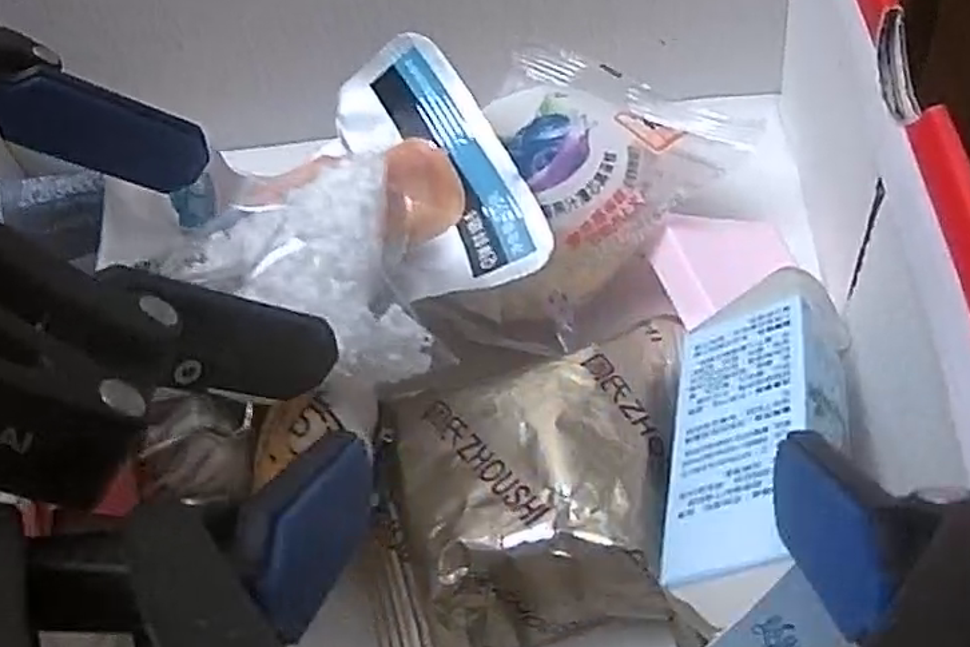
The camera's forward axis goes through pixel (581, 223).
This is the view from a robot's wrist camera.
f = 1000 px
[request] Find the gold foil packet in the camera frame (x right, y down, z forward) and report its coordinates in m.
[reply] [-0.006, 0.051, 0.209]
